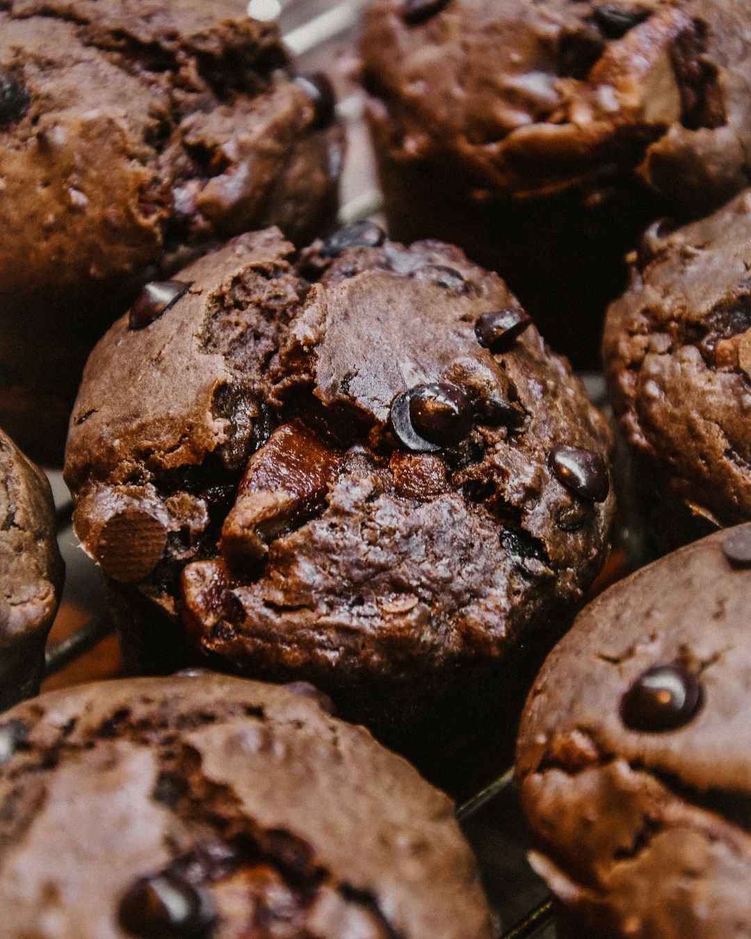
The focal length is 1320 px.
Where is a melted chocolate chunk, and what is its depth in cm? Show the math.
Pixel: (432, 417)
Endpoints: (391, 423), (471, 410)
Apparent size = sqrt((471 - 391)^2 + (423 - 410)^2) = 81 px
Actual size ≈ 1.0 cm
Depth = focal length * actual size / apparent size = 1320 * 1.0 / 81 = 16.3 cm
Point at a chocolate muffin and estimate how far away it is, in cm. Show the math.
Pixel: (343, 478)
Endpoints: (87, 365), (583, 587)
Apparent size = sqrt((583 - 87)^2 + (587 - 365)^2) = 543 px
Actual size ≈ 7.1 cm
Depth = focal length * actual size / apparent size = 1320 * 7.1 / 543 = 17.3 cm
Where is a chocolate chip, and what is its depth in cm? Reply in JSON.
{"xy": [661, 700], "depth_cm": 14.7}
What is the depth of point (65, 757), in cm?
14.8
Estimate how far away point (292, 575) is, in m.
0.166
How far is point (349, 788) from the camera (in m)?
0.148
